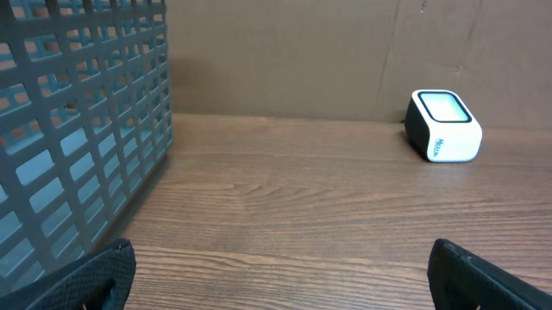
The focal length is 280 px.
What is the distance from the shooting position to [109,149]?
257mm

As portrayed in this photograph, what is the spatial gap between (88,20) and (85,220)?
0.532ft

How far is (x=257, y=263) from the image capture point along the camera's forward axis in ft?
0.946

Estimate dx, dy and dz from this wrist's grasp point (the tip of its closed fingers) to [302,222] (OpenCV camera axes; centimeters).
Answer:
(3.1, 4.7, 24.6)

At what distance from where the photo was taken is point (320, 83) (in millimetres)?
586

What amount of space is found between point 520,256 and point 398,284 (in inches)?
5.97

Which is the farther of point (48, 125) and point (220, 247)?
point (220, 247)

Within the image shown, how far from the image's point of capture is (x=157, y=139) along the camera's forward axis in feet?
1.213

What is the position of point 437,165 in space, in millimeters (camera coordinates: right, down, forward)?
(266, 16, 462)

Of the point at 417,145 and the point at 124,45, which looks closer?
the point at 124,45

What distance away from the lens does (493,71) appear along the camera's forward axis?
54.7 cm

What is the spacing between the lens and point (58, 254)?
0.210 metres

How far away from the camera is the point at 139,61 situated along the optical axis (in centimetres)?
29.3

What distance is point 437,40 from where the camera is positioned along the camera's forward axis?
20.82 inches

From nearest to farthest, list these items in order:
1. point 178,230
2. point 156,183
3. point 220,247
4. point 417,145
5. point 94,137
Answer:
point 94,137
point 220,247
point 178,230
point 156,183
point 417,145

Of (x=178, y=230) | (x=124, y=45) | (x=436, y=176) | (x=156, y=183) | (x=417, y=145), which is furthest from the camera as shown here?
(x=417, y=145)

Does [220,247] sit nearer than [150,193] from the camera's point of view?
Yes

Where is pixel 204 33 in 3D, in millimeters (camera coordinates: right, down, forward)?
(-145, -246, 557)

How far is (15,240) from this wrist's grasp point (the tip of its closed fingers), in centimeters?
17.8

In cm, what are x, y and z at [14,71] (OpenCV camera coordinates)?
(-14.5, -4.6, 15.3)

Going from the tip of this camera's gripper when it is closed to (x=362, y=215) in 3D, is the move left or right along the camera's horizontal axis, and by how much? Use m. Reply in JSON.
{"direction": "right", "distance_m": 0.109}

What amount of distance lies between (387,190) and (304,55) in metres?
0.318

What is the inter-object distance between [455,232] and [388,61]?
0.356 metres

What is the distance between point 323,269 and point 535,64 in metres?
0.593

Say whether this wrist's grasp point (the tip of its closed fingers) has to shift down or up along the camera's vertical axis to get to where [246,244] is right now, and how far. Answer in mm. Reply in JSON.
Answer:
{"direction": "down", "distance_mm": 64}

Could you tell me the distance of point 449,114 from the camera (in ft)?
1.543

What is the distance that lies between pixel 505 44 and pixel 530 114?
0.170 m
